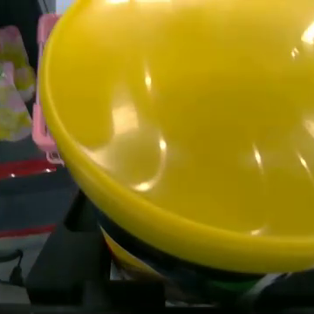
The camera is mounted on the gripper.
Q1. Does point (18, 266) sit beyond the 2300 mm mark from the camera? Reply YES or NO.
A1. NO

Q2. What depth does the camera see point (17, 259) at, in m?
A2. 1.009 m

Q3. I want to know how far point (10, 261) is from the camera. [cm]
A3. 100.8 cm

